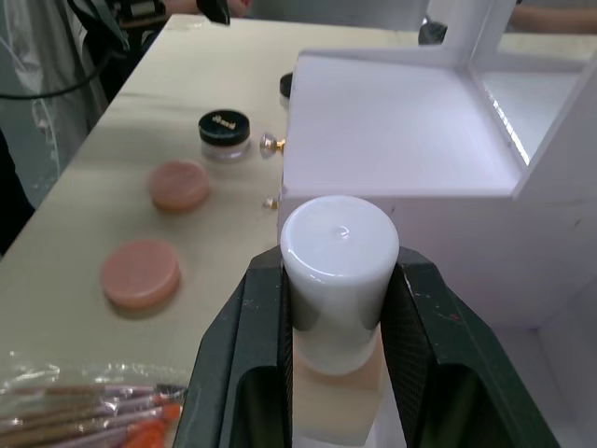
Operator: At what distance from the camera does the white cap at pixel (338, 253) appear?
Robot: About 7.8 centimetres.
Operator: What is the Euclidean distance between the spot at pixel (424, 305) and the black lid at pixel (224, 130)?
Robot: I'd say 33.4 centimetres.
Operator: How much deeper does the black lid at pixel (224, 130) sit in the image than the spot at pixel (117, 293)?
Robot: The black lid at pixel (224, 130) is 11.8 centimetres farther back.
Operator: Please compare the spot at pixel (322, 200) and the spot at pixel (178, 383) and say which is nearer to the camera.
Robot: That would be the spot at pixel (322, 200).
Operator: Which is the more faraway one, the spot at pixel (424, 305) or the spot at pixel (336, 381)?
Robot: The spot at pixel (336, 381) is the more distant one.
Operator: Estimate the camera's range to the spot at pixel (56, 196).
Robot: 32.9 centimetres or so.
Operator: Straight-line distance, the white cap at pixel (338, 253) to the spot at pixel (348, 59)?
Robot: That's roughly 23.5 centimetres.
